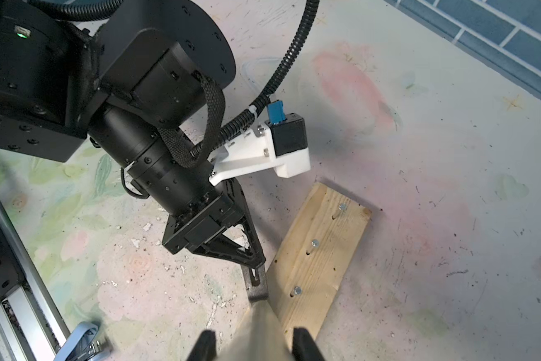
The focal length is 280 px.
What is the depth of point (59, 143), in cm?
18.4
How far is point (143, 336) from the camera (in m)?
0.35
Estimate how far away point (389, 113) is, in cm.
44.1
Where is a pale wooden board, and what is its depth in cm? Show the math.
Pixel: (315, 271)
Endpoints: (281, 325), (342, 194)
Apparent span = √((342 - 281)² + (325 - 194)²) = 145 px
Physical span ≈ 16.3 cm
Distance from the camera = focal length · physical span / apparent span = 280 · 16.3 / 145 = 31.5 cm
